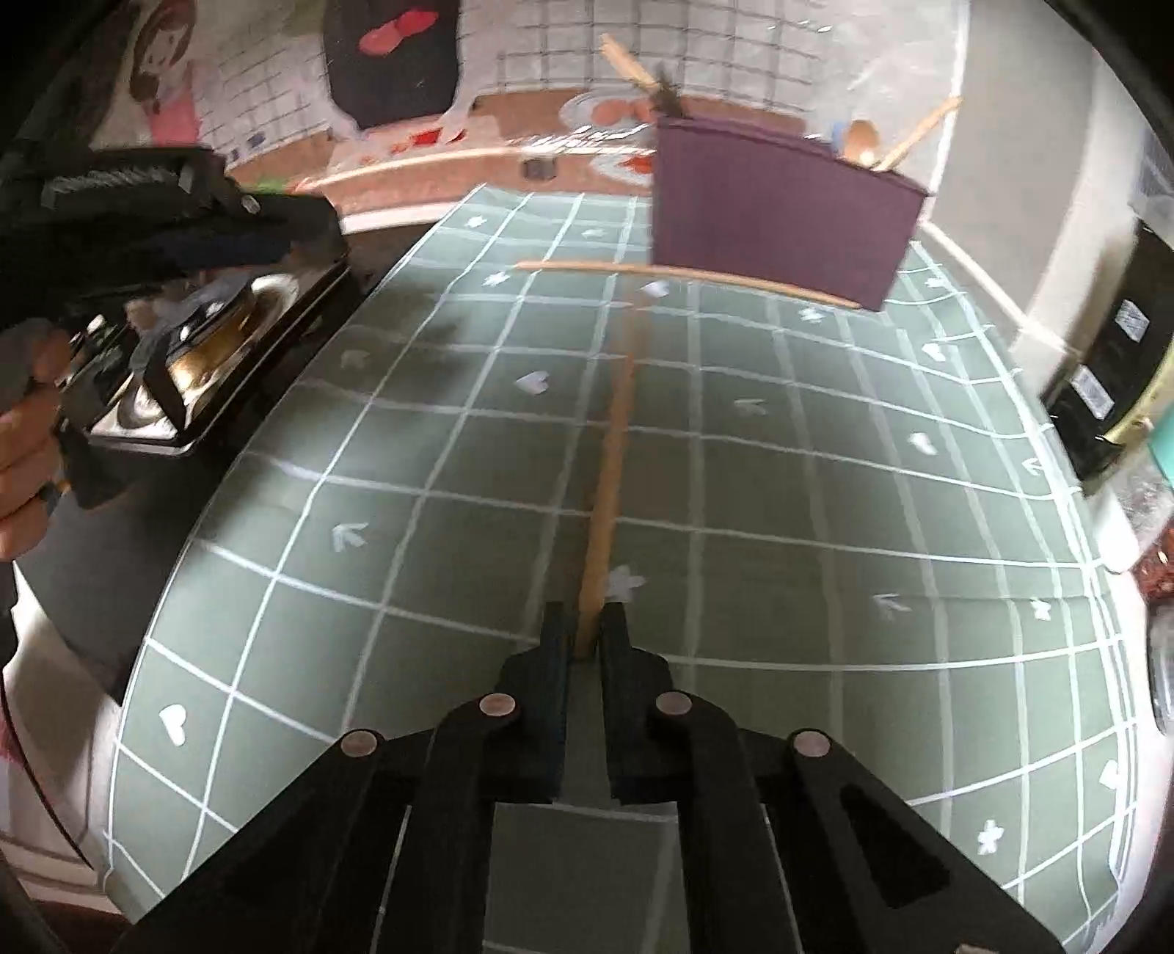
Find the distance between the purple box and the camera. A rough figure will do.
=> 21 cm
